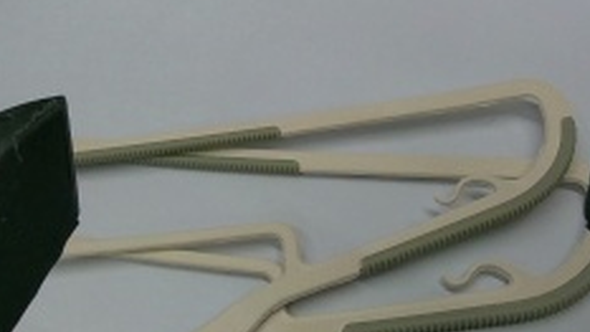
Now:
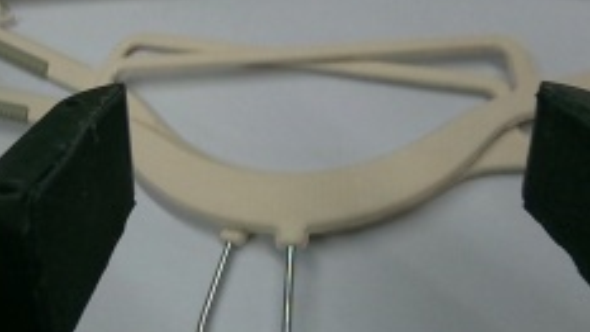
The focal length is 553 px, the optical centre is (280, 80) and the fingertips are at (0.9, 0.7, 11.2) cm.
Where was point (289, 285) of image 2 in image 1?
out of view
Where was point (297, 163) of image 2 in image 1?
out of view
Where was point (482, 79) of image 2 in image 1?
[262, 264]
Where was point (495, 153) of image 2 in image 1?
out of view
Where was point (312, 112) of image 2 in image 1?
[123, 301]
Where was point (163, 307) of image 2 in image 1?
out of view
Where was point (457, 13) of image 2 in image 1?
[251, 200]
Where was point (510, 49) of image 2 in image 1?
[284, 236]
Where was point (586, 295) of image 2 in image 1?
out of view
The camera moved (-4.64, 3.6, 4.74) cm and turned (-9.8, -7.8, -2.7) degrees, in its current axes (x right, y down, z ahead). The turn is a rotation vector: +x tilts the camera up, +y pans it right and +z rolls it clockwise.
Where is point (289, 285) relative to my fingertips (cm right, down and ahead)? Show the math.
Same point in image 1: out of view, so can't triangulate
Depth ≈ 15.5 cm
Right of the camera = (x − centre x) × depth / focal length = (289 − 280) × 15.5 / 553 = 0.3 cm
Down from the camera = (y − centre y) × depth / focal length = (285 − 80) × 15.5 / 553 = 5.7 cm
Offset = (right, down, depth) − fingertips = (0.3, 5.7, 15.5) − (0.9, 0.7, 11.2) = (-0.6, 5.0, 4.3) cm
Between the fingers? no
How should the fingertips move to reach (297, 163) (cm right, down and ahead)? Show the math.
Same point in image 1: out of view, so can't triangulate
Depth ≈ 18.0 cm
Right of the camera = (x − centre x) × depth / focal length = (297 − 280) × 18.0 / 553 = 0.6 cm
Down from the camera = (y − centre y) × depth / focal length = (163 − 80) × 18.0 / 553 = 2.7 cm
Offset = (right, down, depth) − fingertips = (0.6, 2.7, 18.0) − (0.9, 0.7, 11.2) = (-0.3, 2.0, 6.8) cm
Between the fingers? no
